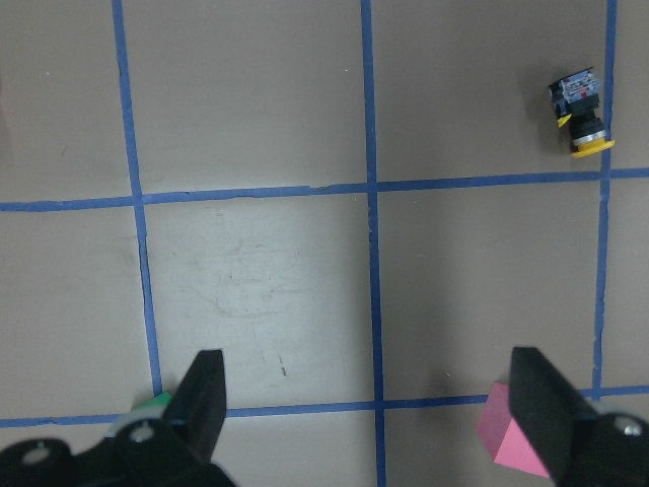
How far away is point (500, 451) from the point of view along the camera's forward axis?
1.520ft

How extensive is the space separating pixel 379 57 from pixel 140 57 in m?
0.233

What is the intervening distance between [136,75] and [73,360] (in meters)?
0.306

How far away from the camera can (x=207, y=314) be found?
0.502m

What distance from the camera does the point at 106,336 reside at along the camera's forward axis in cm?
50.4

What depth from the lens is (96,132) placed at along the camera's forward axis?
0.470 m

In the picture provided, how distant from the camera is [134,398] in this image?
20.31 inches

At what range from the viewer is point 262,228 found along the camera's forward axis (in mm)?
489

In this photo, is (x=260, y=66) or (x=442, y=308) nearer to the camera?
(x=260, y=66)

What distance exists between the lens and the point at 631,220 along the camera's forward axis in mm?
494

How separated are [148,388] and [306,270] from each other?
0.216 m

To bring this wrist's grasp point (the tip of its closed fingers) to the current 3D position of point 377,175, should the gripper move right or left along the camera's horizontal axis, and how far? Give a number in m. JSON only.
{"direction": "right", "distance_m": 0.034}

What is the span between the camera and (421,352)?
513mm

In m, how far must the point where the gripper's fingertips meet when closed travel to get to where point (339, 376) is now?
0.373

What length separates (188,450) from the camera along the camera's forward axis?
98mm

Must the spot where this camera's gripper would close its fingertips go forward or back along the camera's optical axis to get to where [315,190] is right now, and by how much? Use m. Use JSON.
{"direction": "forward", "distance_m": 0.324}

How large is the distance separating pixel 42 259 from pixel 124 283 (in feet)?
0.285

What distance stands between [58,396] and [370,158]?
1.383 ft

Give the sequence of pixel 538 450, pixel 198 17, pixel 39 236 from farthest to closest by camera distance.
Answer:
1. pixel 39 236
2. pixel 198 17
3. pixel 538 450

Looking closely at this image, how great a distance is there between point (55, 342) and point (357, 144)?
1.251 ft

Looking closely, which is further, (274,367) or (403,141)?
(274,367)

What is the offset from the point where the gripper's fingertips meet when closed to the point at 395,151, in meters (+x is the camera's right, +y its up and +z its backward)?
(0.052, 0.129, -0.319)

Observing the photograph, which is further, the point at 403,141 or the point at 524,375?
the point at 403,141

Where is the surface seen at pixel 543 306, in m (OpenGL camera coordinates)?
(0.224, -0.070, -0.506)

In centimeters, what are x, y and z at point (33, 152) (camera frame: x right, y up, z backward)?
(-29.9, 8.9, -47.2)

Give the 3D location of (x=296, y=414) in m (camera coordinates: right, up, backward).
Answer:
(-0.040, -0.190, -0.522)

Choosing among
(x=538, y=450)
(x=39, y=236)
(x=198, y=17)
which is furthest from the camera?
(x=39, y=236)
